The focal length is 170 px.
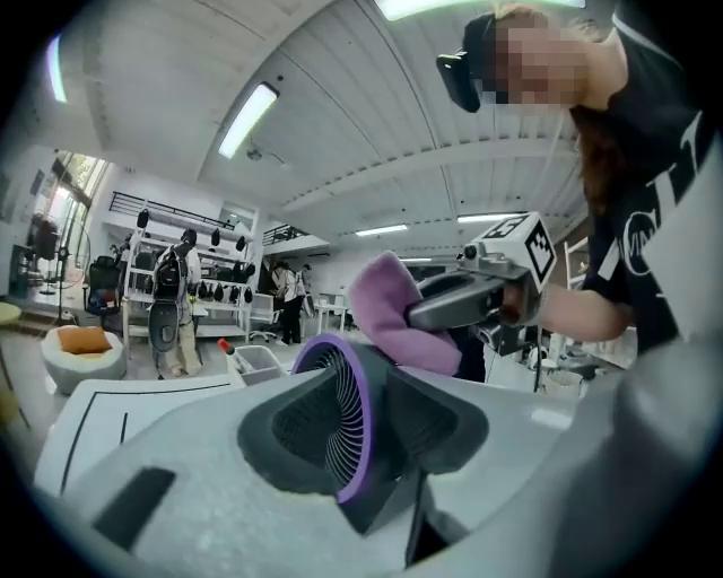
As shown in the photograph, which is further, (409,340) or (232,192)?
(232,192)

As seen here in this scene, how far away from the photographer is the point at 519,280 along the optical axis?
0.136 m

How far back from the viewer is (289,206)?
10.910ft

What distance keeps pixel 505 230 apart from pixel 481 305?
0.107 meters

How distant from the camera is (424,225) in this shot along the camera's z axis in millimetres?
3850

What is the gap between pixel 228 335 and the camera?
2.614 m

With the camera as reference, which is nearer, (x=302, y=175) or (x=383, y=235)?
(x=302, y=175)

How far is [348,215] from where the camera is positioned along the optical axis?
12.498 ft

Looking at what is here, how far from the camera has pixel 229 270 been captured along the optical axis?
2406 millimetres

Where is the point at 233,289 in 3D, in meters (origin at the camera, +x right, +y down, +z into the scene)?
(-2.048, 0.085, 2.335)

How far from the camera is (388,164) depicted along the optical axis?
6.850 feet

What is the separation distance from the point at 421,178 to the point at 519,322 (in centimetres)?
290.7

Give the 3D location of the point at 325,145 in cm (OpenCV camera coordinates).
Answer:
(-47.4, -183.8, 184.9)

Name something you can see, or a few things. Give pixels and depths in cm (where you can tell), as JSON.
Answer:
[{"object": "cloth", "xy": [391, 311], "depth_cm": 15.0}, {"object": "small fan", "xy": [339, 419]}]

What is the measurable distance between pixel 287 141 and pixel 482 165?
8.783 feet

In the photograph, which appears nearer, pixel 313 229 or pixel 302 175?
pixel 302 175

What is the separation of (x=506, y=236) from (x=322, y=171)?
2928mm

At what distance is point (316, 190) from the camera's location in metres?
2.849
